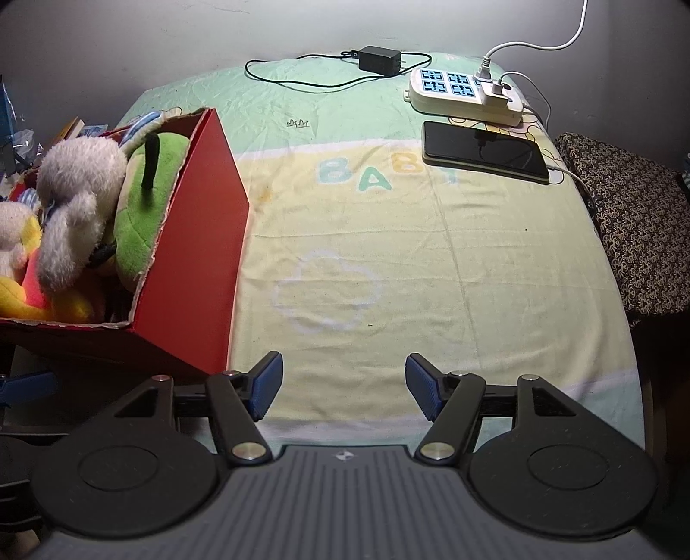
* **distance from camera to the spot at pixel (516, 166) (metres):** 0.335
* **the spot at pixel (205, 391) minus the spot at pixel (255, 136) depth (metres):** -0.308
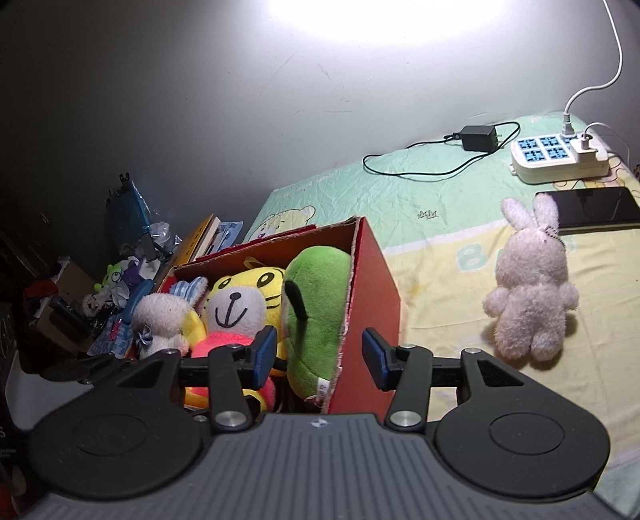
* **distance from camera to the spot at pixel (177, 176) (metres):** 0.783
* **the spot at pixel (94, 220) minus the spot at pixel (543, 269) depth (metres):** 0.824
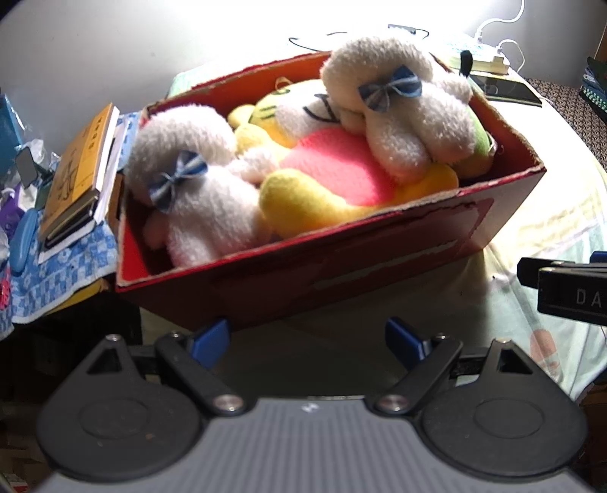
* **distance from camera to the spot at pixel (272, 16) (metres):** 0.446
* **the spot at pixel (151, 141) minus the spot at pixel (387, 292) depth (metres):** -0.108
